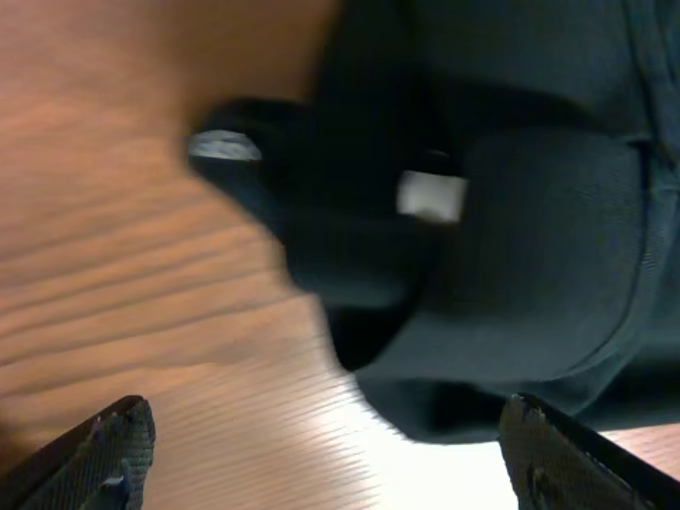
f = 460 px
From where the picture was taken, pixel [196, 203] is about 181 mm away.
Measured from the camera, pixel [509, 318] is 158 mm away.
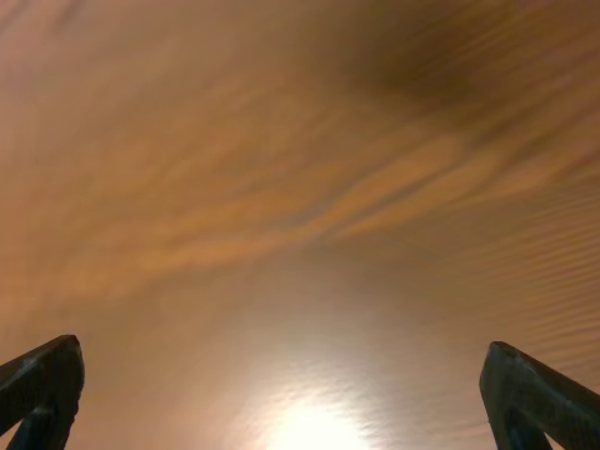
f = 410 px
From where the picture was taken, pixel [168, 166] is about 314 mm away.
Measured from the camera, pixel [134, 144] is 323 mm away.
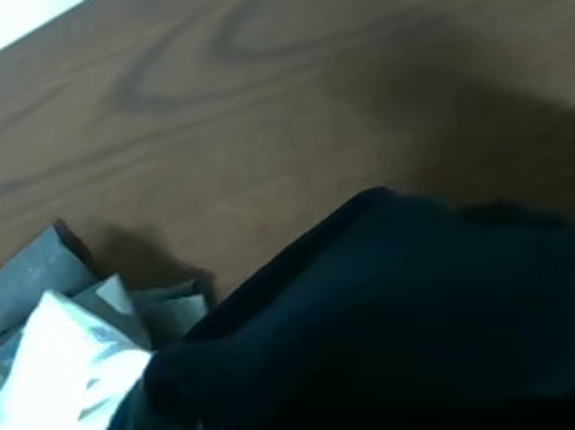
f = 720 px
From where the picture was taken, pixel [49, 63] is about 575 mm away.
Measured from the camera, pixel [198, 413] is 85 mm away.
